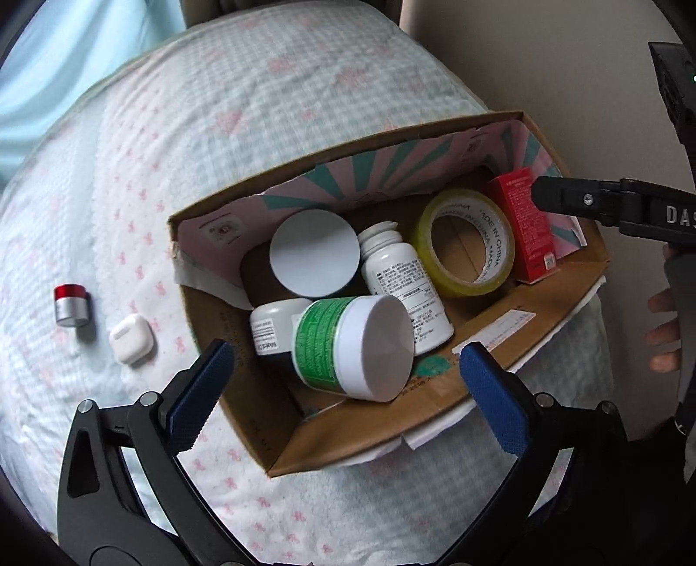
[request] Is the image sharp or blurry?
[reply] The image is mostly sharp, with the main objects clearly visible.
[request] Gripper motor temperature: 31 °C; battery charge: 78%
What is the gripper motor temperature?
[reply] The gripper motor temperature is 31 °C.
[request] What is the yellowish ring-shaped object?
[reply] A roll of tape
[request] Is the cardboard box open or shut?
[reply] The cardboard box is open at the top.
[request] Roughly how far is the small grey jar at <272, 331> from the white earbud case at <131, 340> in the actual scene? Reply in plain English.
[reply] The white earbud case at <131, 340> lies at a distance from the small grey jar at <272, 331> of about 0.176 m.
